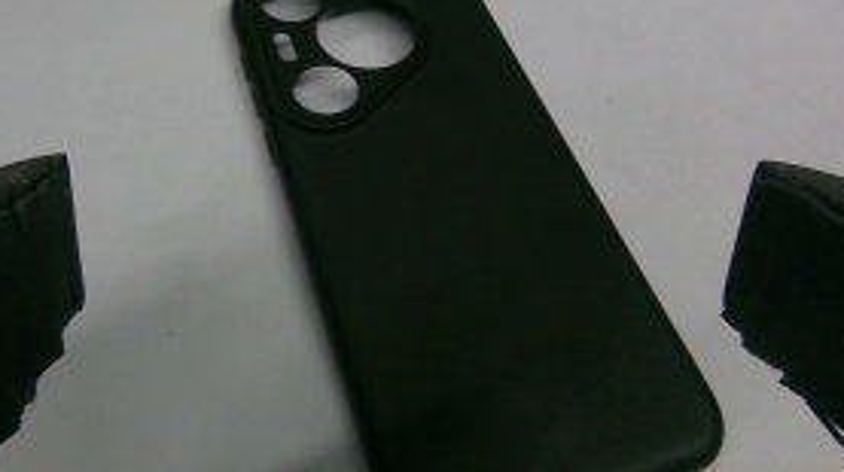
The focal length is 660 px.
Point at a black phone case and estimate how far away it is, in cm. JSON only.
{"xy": [537, 409], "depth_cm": 14.0}
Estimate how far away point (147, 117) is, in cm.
18.7
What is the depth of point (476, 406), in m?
0.14
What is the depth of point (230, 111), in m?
0.19
